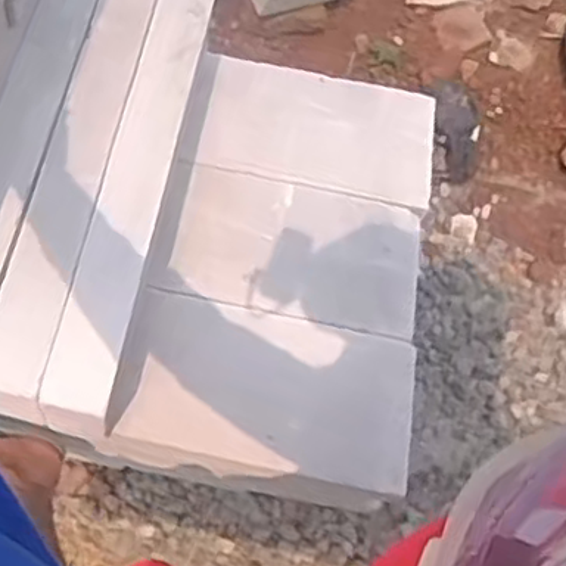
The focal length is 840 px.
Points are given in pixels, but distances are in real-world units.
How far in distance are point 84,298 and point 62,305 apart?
2.6 cm

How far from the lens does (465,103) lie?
166.1 centimetres

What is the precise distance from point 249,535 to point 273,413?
1.270ft

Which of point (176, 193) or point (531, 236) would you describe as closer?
point (176, 193)

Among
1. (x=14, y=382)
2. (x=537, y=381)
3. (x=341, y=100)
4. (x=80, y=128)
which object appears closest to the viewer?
(x=14, y=382)

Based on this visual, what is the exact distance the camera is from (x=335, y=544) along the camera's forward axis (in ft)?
4.666

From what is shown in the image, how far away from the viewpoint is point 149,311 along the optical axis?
1.119m

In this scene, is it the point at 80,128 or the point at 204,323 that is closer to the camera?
the point at 80,128

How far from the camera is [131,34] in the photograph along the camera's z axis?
1054 mm

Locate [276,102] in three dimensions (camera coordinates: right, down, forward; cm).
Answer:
(-0.9, -27.3, 124.8)

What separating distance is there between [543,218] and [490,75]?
29.8cm

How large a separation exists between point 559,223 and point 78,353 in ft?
3.660

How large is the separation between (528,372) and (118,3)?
0.964 metres

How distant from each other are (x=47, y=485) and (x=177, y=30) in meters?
0.576

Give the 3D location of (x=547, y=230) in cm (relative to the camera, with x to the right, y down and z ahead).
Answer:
(50.8, -10.9, 170.4)

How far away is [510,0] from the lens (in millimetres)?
1708

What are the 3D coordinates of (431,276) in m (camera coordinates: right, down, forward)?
(0.273, -0.018, 1.627)

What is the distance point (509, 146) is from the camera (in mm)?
1669

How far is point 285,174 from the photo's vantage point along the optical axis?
1.226 meters

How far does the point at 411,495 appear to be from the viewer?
4.773 feet

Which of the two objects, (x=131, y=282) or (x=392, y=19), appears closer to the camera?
(x=131, y=282)

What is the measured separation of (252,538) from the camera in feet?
4.659

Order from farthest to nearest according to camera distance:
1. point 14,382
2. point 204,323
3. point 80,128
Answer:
point 204,323
point 80,128
point 14,382
